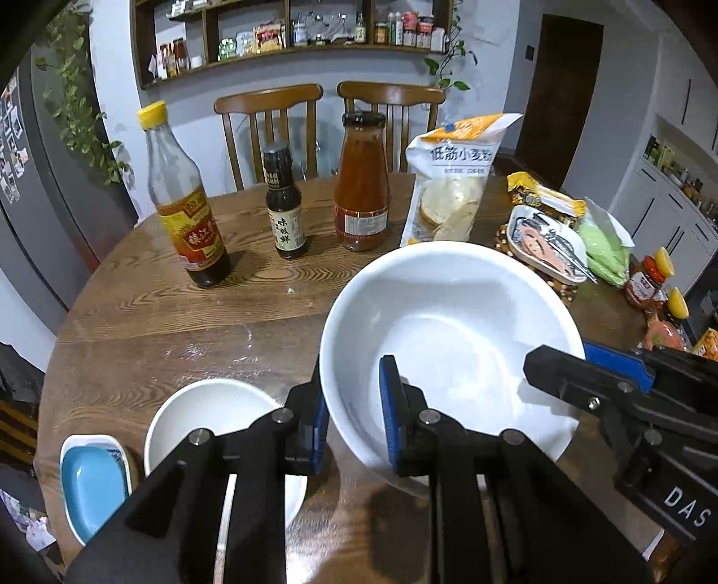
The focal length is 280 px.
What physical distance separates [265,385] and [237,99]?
3.469 feet

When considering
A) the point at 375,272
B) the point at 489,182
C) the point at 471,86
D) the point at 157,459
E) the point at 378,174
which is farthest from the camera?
the point at 471,86

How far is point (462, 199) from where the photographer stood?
32.0cm

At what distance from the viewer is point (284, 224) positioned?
0.327 meters

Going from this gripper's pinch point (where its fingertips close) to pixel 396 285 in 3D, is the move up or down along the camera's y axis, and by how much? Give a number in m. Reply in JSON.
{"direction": "up", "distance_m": 0.039}

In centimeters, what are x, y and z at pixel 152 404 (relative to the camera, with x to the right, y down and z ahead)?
(-23.4, 12.4, 22.6)

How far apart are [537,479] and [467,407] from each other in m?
0.075

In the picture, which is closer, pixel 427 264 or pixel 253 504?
pixel 253 504

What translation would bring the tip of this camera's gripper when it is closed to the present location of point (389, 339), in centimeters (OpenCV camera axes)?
(1.5, -1.2, 0.9)

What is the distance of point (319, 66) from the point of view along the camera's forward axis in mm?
885

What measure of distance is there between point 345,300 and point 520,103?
3.629 meters

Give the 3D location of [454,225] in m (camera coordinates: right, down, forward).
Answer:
(0.124, -0.091, 0.341)

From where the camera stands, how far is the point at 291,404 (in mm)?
85

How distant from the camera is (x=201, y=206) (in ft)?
0.857

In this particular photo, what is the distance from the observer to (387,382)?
0.320 ft

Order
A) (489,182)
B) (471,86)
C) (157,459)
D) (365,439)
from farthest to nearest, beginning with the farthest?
(471,86), (489,182), (157,459), (365,439)

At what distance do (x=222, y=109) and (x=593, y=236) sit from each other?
4.017 ft

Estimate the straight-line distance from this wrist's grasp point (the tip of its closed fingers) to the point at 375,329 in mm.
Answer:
19

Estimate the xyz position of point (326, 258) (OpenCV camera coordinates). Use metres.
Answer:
(-0.046, -0.050, 0.377)

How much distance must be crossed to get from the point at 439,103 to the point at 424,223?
3.071ft

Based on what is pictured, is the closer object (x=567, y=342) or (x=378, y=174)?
(x=567, y=342)

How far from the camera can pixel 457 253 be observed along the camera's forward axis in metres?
0.127

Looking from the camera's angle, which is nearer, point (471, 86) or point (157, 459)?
point (157, 459)

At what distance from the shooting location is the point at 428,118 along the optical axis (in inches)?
42.36

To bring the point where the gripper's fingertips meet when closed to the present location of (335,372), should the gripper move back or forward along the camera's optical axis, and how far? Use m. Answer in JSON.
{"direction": "back", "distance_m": 0.033}

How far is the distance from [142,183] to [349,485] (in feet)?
4.696

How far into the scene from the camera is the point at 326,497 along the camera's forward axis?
19.0 centimetres
